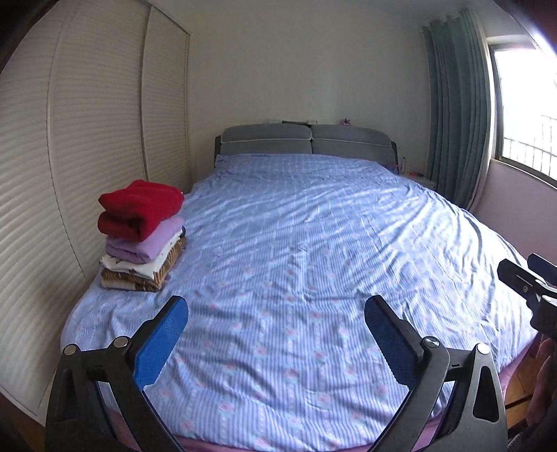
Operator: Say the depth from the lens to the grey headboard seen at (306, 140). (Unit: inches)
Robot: 76.3 in from the camera.
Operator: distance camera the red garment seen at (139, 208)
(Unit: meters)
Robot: About 0.394 m from the camera.
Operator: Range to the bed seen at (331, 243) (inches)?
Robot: It's 24.3 in away.
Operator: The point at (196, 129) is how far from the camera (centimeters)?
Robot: Maybe 217.1 cm.
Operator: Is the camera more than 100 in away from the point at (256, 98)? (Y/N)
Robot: N.
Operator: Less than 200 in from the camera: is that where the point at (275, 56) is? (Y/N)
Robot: Y.
